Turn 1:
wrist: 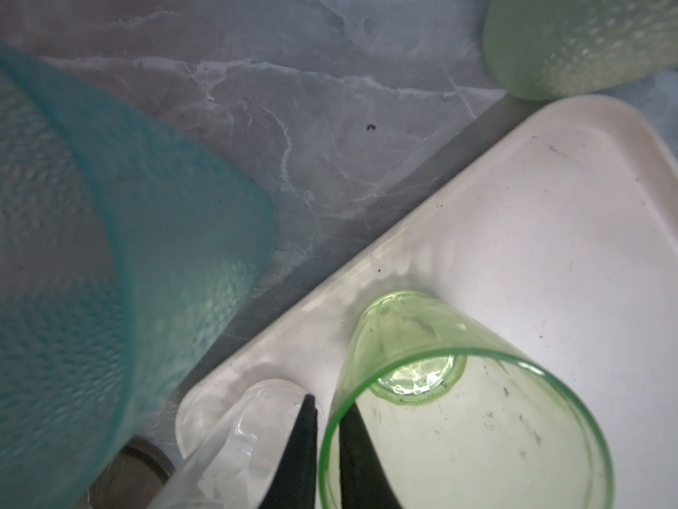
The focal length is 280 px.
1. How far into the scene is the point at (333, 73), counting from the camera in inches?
5.4 inches
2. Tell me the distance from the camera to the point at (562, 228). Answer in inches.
5.5 inches
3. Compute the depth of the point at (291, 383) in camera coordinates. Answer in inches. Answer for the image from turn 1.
6.3 inches
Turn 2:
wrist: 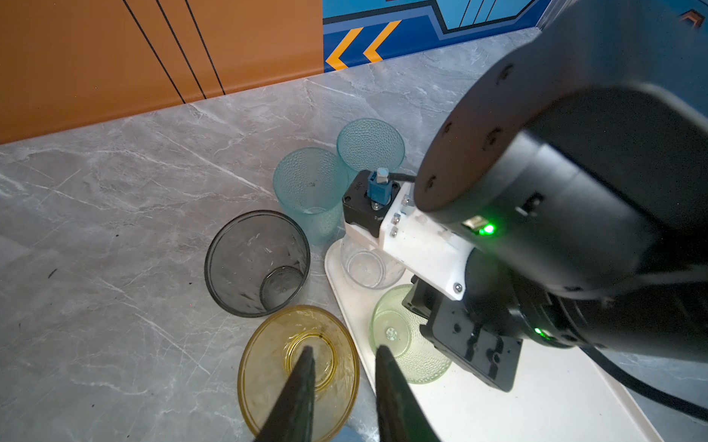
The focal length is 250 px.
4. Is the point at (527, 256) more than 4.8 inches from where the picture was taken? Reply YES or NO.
NO
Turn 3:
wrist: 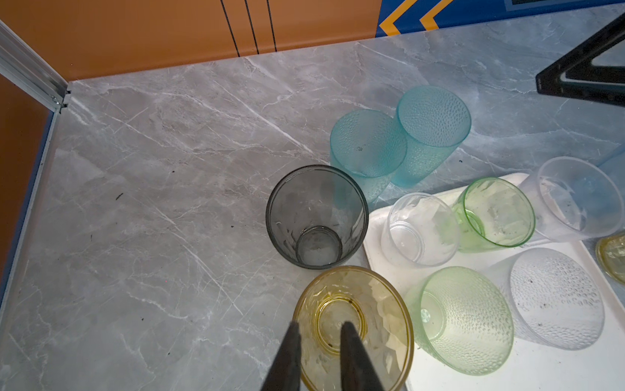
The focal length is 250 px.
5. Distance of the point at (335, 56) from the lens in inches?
18.3 inches
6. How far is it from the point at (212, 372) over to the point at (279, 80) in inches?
16.1 inches
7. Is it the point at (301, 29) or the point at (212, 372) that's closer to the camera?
the point at (212, 372)
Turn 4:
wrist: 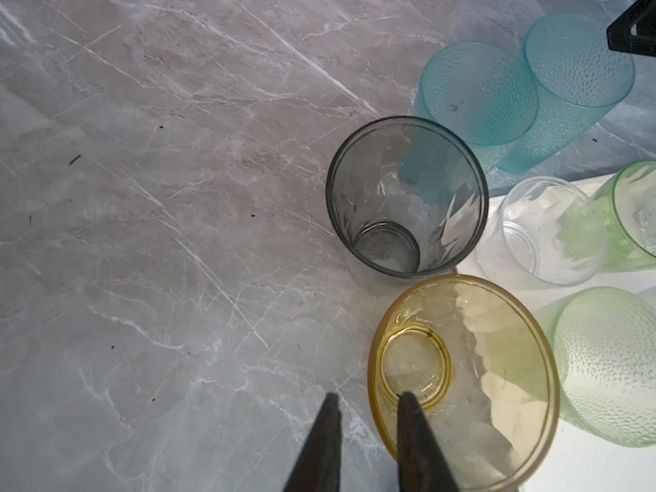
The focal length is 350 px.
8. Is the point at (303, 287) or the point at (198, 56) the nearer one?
the point at (303, 287)
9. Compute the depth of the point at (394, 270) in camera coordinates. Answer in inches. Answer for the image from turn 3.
12.5 inches
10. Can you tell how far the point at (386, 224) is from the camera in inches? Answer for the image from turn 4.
12.2 inches
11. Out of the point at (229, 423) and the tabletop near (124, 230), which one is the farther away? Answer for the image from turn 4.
the tabletop near (124, 230)
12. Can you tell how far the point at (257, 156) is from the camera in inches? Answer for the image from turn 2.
16.1 inches
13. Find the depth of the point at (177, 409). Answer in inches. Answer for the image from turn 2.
10.8 inches
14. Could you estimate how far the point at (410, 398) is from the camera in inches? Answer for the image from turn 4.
3.6 inches
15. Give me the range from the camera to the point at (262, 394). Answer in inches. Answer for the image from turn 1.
6.2 inches
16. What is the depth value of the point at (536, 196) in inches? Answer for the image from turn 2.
2.7 inches
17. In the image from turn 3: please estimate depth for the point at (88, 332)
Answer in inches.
12.2 inches
